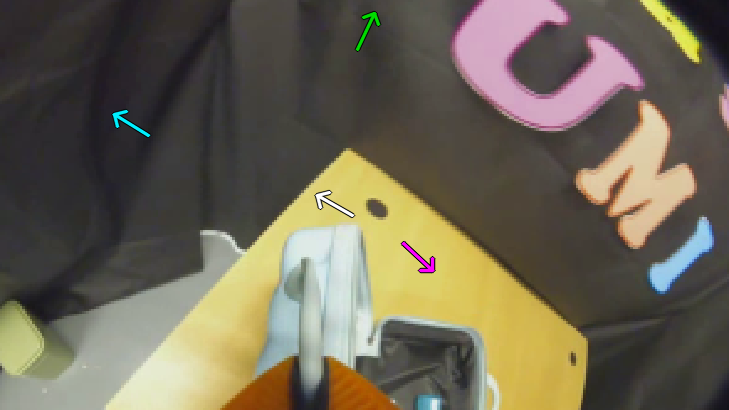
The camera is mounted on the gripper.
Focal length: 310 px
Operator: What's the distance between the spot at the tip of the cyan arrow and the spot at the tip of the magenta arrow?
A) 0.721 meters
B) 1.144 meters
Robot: A
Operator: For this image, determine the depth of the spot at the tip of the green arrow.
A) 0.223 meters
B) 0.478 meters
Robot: B
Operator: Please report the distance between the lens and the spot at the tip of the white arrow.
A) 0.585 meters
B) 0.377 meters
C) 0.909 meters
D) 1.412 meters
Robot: A
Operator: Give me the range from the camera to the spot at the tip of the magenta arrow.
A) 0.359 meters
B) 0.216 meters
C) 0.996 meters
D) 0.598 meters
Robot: D
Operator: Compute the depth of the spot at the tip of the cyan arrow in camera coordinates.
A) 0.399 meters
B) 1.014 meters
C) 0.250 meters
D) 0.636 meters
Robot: A
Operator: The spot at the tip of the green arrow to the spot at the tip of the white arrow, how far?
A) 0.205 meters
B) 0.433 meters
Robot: B
